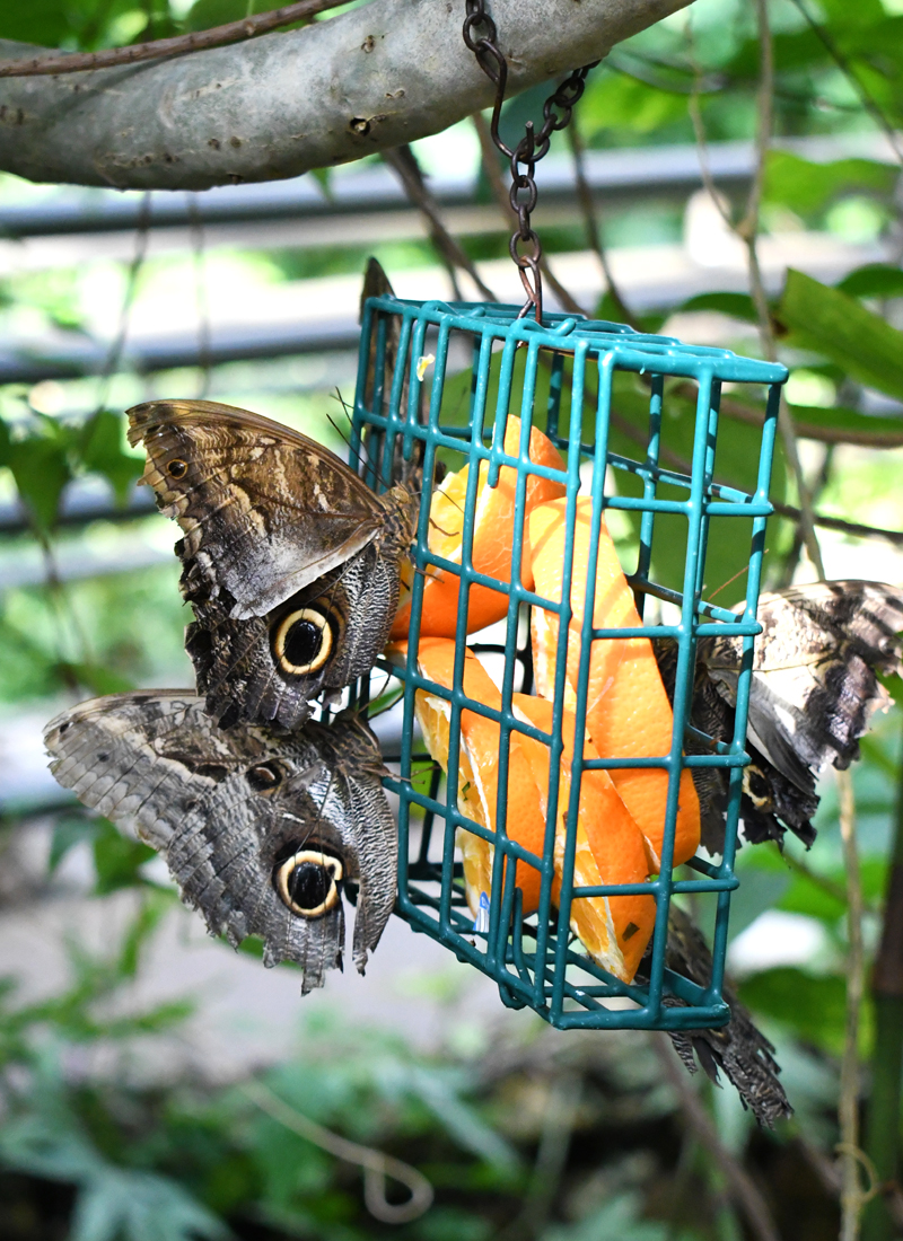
Prompt: please estimate depth for the orange fruit wedge at (611, 675)
Tell me briefly.
Response: The orange fruit wedge at (611, 675) appears at a camera distance of 35.4 cm.

Prompt: please estimate depth for pixel (344, 779)
Tell me briefly.
Response: Pixel (344, 779) appears at a camera distance of 39.3 cm.

Prompt: please estimate depth for the gray owl butterfly at (244, 817)
Tell me briefly.
Response: The gray owl butterfly at (244, 817) appears at a camera distance of 39.4 cm.

Prompt: please estimate depth for pixel (309, 915)
Tell me briefly.
Response: Pixel (309, 915) appears at a camera distance of 39.4 cm.

Prompt: please estimate depth for pixel (351, 852)
Tell me briefly.
Response: Pixel (351, 852) appears at a camera distance of 39.4 cm.

Prompt: please estimate depth for pixel (824, 751)
Tell me briefly.
Response: Pixel (824, 751) appears at a camera distance of 36.7 cm.

